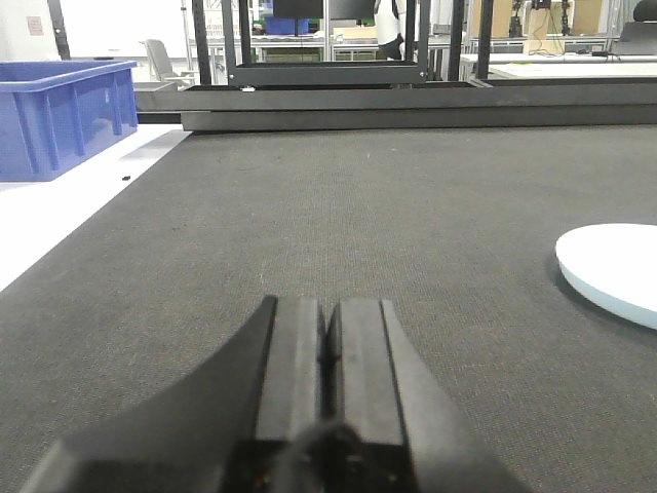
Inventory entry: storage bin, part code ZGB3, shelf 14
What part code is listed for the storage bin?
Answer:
ZGB3
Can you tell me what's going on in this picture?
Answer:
A gripper reaches over a mostly bare dark grey surface with a white round dish at the right edge, a blue bin at the left, and a workshop-like room behind.
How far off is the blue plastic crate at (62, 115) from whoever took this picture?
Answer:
Depth: 85.6 cm.
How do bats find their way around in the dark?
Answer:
Many bats make high-pitched sounds and listen for the echoes.
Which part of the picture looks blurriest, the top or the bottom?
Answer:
The bottom, near the gripper
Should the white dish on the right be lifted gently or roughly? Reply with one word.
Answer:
Gently
